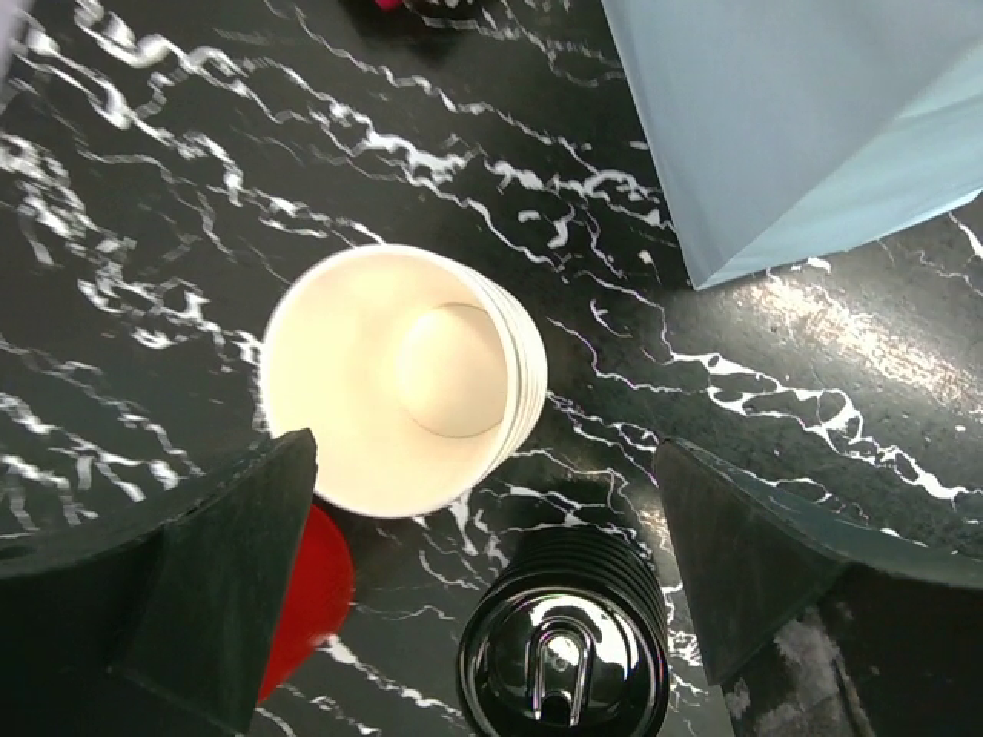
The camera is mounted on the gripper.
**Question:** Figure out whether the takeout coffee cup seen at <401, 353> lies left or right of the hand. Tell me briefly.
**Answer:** Going by the photo, left.

